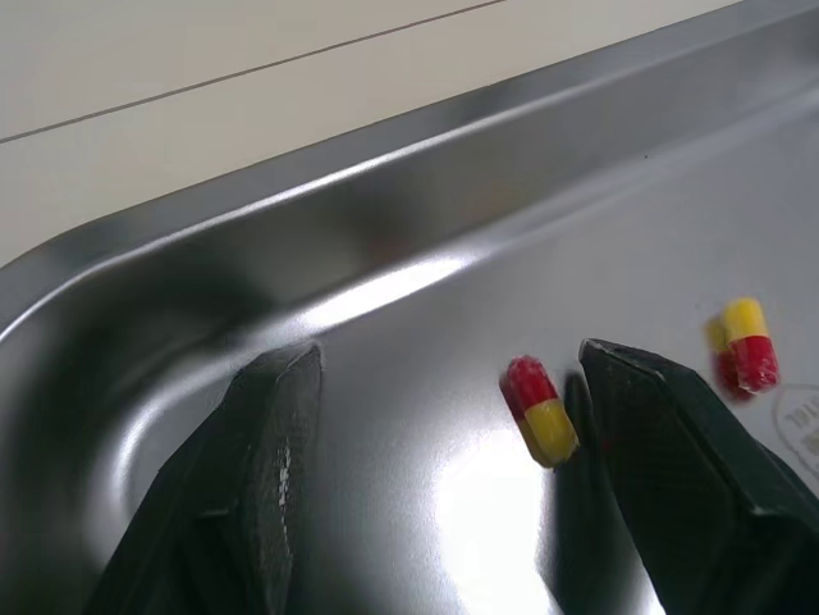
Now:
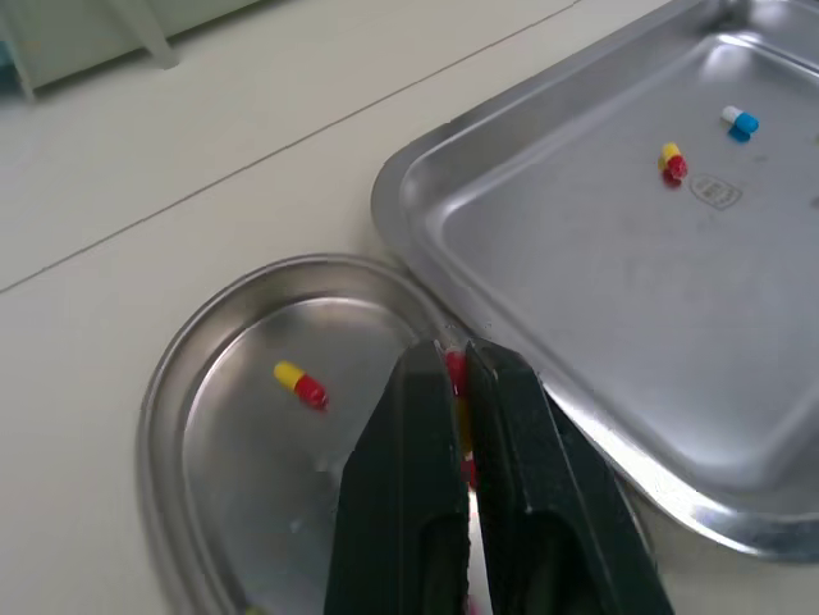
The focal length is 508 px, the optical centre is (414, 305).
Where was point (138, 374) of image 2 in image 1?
out of view
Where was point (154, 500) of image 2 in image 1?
out of view
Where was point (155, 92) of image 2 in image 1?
out of view
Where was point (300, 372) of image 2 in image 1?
out of view
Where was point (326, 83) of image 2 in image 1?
[115, 51]
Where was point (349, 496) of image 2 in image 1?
on the gripper
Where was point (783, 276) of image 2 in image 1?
out of view
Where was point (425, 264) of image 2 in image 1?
out of view
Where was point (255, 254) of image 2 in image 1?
out of view
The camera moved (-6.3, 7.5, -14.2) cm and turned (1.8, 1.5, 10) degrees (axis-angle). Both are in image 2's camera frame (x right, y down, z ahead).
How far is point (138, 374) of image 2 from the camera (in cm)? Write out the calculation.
In image 1: out of view, so can't triangulate
Estimated depth ~ 19.9 cm
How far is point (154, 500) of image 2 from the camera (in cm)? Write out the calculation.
In image 1: out of view, so can't triangulate
Estimated depth ~ 14.9 cm
